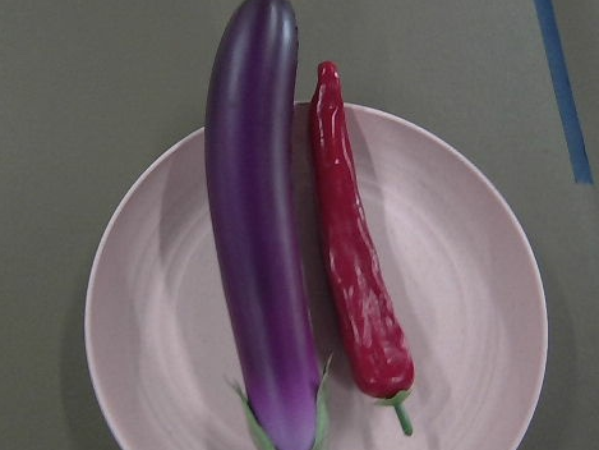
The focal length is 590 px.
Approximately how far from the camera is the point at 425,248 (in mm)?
330

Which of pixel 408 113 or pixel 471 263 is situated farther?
pixel 408 113

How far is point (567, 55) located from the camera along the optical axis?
372mm

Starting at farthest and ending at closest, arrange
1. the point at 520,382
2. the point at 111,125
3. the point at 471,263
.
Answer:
the point at 111,125, the point at 471,263, the point at 520,382

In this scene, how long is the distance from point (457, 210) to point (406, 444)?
0.126m

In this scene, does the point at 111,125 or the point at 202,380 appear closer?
the point at 202,380

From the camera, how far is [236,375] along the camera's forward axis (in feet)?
1.012

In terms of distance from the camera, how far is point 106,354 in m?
0.290

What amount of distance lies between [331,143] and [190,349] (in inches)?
5.16

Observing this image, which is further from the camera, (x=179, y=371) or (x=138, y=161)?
(x=138, y=161)

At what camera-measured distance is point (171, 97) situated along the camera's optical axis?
13.91 inches

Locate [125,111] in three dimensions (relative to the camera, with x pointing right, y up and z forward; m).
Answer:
(-0.102, 0.067, 0.349)

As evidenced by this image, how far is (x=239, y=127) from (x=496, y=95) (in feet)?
0.571

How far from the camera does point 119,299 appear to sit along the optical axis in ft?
0.991

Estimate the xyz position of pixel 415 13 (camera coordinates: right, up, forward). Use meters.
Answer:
(0.072, 0.132, 0.375)

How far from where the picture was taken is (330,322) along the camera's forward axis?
1.038ft

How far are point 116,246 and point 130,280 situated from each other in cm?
2.0

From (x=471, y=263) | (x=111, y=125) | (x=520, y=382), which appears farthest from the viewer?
(x=111, y=125)

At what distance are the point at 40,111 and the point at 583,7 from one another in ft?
1.115

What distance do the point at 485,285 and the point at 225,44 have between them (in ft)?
0.601

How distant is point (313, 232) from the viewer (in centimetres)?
32.8

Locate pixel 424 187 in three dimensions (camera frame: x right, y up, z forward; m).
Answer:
(0.069, 0.021, 0.330)

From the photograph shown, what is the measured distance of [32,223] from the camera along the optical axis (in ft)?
1.079
